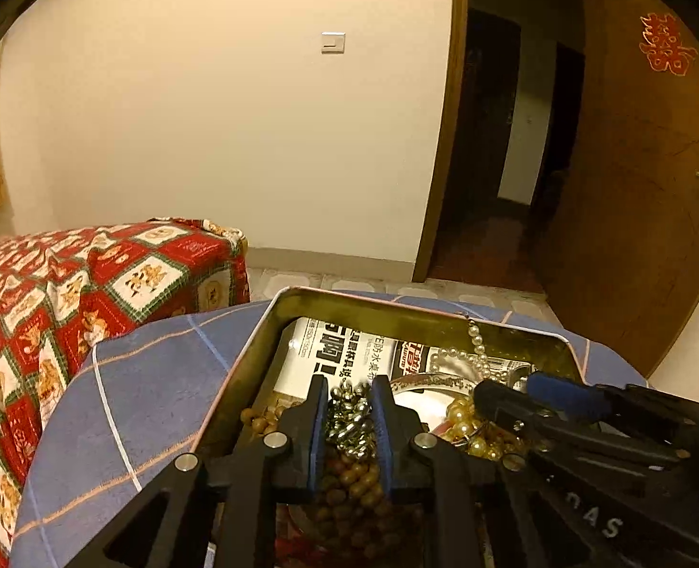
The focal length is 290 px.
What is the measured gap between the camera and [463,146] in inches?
96.38

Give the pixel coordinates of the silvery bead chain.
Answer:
[349, 417]

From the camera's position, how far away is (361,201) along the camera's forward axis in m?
1.231

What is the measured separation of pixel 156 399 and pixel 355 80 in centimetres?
118.1

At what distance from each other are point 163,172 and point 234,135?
1.409 ft

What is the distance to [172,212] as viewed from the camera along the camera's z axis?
1.272 metres

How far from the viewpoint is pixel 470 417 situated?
13.2 cm

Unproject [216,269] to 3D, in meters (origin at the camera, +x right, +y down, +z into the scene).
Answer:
(-0.179, -0.022, 0.369)

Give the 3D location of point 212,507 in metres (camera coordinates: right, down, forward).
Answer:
(-0.037, 0.059, 0.055)

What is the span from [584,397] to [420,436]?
0.341 ft

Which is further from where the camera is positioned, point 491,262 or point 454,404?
point 491,262

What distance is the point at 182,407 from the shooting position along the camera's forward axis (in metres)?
0.150

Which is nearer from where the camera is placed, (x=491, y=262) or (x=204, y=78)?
(x=204, y=78)

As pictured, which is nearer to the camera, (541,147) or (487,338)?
(487,338)

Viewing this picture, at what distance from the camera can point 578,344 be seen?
212 millimetres

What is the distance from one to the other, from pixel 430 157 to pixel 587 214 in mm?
847

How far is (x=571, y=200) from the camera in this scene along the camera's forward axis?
1.194 m

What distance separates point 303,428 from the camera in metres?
0.082
